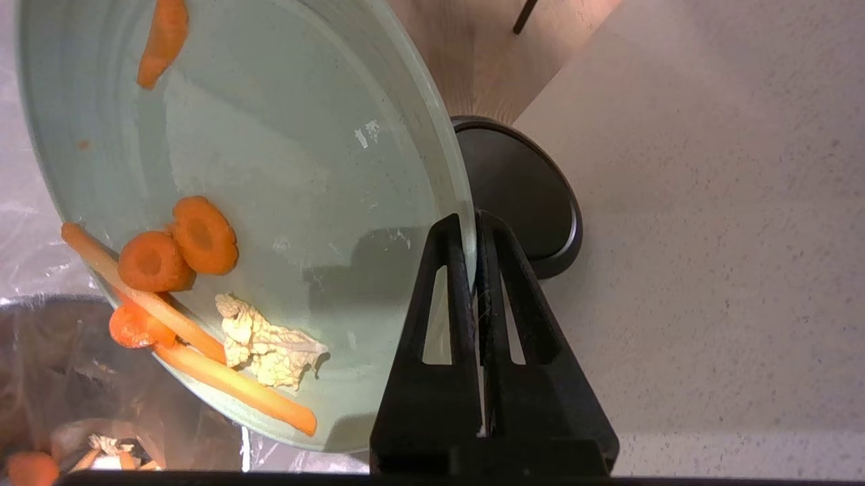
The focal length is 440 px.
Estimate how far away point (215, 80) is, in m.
0.164
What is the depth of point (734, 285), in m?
0.323
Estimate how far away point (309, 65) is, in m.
0.145
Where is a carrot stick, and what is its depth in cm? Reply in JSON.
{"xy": [203, 368], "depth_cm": 19.1}
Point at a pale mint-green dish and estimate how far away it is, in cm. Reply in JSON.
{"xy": [289, 123], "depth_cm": 16.0}
